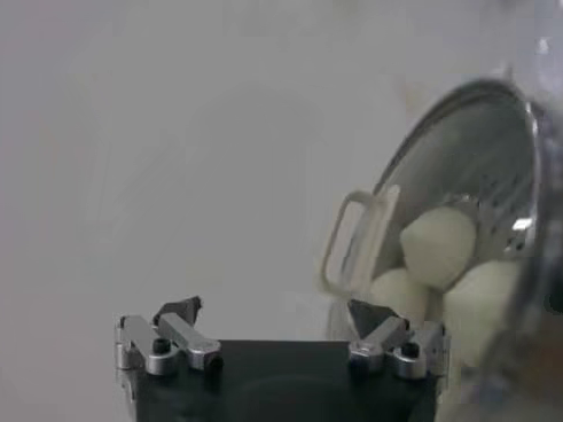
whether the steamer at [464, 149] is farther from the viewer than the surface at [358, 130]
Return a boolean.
False
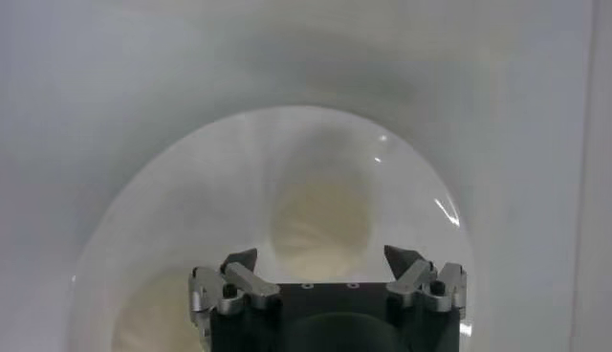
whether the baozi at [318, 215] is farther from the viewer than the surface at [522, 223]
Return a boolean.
False
